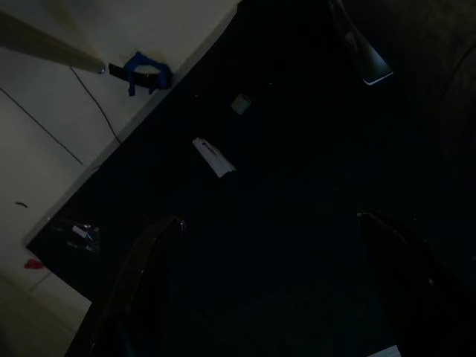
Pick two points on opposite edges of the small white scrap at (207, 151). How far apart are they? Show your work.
True span ≈ 7.5 cm
Opposite edges: (196, 139), (227, 173)
Span in pixels = √((227 − 196)² + (173 − 139)²) = 46 px
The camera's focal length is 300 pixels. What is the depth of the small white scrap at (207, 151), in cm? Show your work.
Distance = focal length × true span ÷ span in pixels = 300 × 7.5 ÷ 46 = 48.9 cm
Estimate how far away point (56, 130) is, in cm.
53.0
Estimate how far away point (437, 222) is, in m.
0.486
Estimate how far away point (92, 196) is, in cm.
57.3
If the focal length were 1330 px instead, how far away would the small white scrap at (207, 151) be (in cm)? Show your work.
Distance = focal length × true span ÷ span in pixels = 1330 × 7.5 ÷ 46 = 216.8 cm
